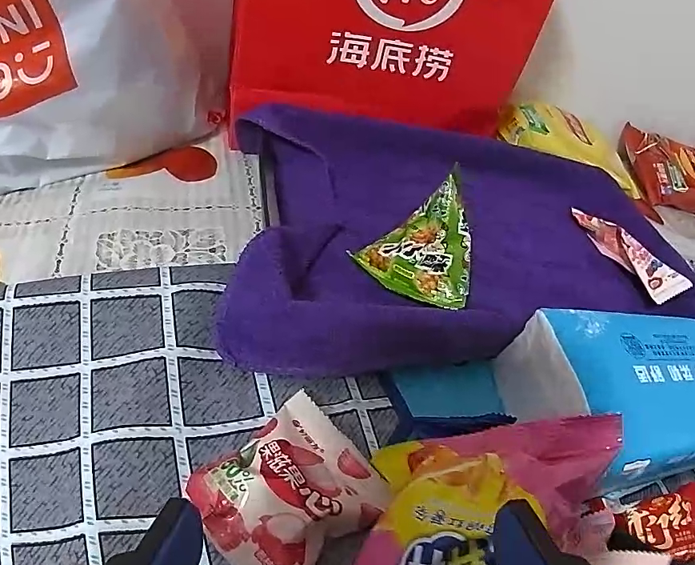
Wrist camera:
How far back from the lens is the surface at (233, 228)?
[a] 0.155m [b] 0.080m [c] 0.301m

[c] 0.301m

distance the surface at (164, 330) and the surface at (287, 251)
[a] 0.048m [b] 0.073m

[b] 0.073m

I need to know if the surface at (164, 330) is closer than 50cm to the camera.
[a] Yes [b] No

[a] Yes

